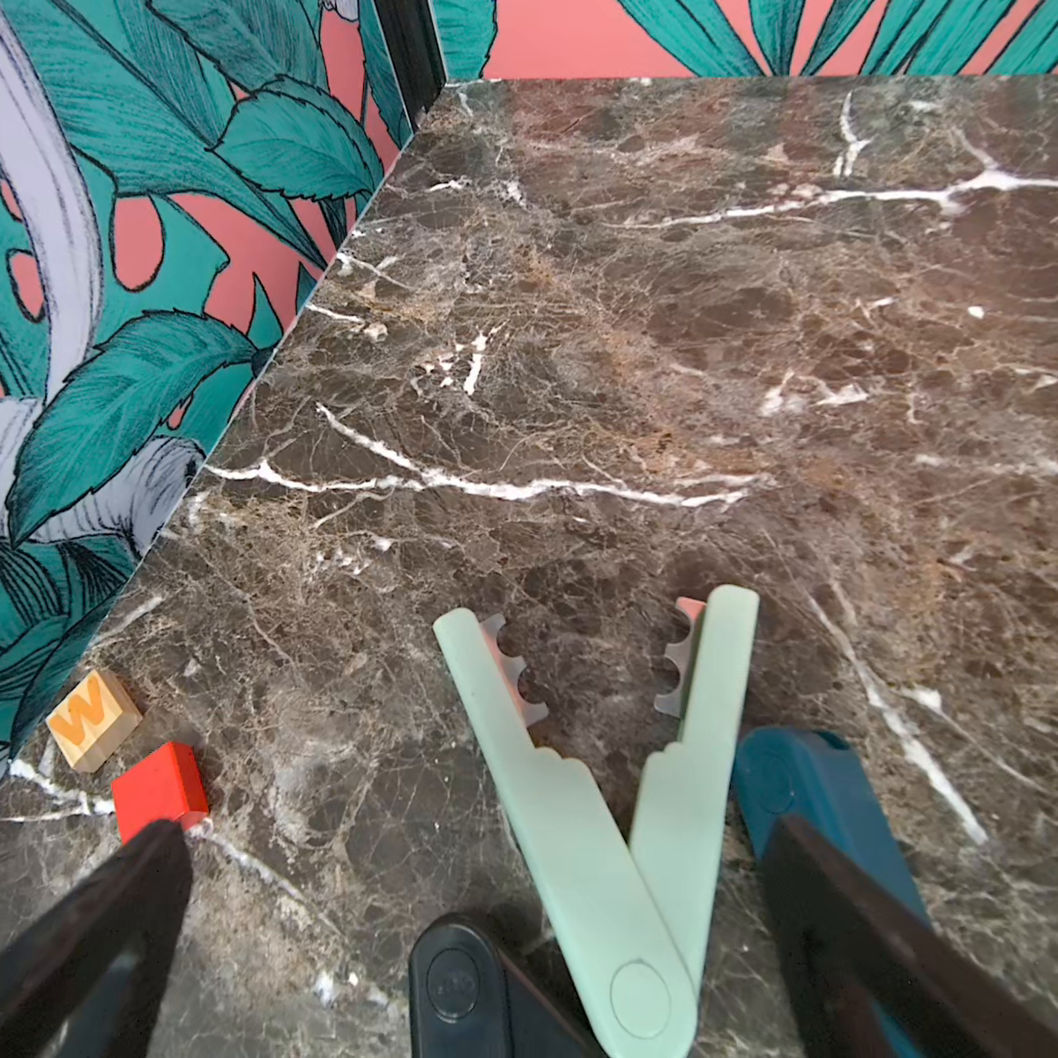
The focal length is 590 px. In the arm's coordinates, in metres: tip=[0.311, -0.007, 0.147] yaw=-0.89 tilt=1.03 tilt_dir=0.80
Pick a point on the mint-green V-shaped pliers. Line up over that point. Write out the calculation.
Mint-green V-shaped pliers: at (555, 823)
Spot straight below the gripper: (539, 872)
Offset right in the picture: about 0.006 m
Offset up in the picture: about 0.013 m
Picture right, in the arm's axes = (cos(yaw), sin(yaw)) = (cos(-0.89), sin(-0.89)) = (0.629, -0.777)
Picture up, in the arm's axes = (-sin(yaw), cos(yaw)) = (0.777, 0.629)
Move = offset right * picture right + offset up * picture up = 0.006 * (0.629, -0.777) + 0.013 * (0.777, 0.629) = (0.014, 0.004) m
New position = tip + move = (0.311, -0.007) + (0.014, 0.004) = (0.325, -0.003) m
Length of the move = sqrt(0.014^2 + 0.004^2) = 0.015 m
Lined up before the move (within 0.02 m)? 0.015 < 0.02, so yes
